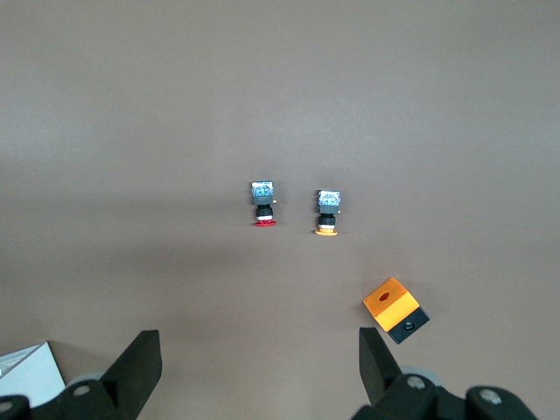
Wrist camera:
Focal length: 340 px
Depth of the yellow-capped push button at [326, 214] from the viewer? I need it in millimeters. About 586 mm.
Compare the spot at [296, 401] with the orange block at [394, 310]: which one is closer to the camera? Should be the orange block at [394, 310].
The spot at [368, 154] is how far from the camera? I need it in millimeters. About 588 mm.
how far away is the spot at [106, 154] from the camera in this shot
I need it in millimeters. It's roughly 576 mm from the lens.
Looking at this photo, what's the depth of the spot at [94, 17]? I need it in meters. The spot at [94, 17] sits about 0.543 m away.
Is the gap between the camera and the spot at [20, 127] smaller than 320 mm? No
